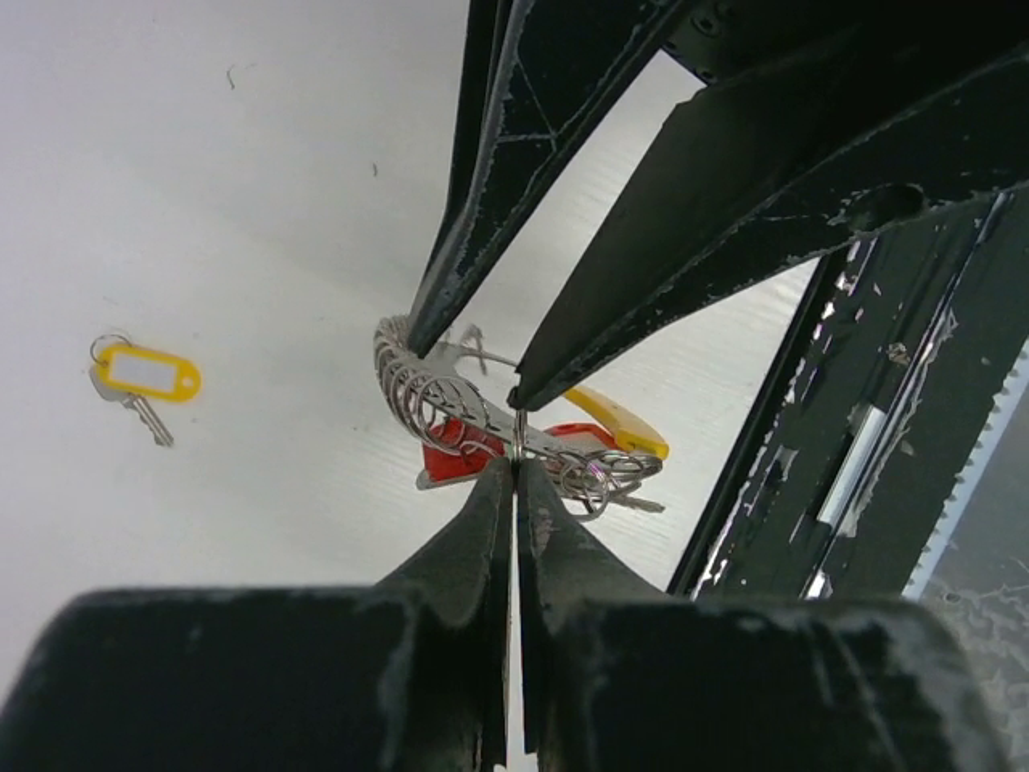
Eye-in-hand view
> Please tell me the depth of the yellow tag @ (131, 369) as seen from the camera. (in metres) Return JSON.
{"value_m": 0.307}
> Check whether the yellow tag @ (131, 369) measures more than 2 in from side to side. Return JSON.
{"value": false}
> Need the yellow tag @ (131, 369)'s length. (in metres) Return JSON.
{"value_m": 0.049}
